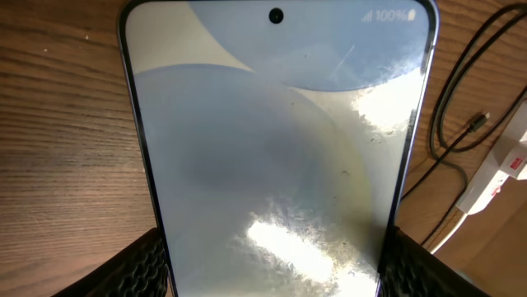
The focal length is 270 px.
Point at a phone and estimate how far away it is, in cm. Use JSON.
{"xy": [277, 83], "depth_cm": 6.9}
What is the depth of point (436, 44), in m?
0.241
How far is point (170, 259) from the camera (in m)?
0.090
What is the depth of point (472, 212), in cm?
46.7
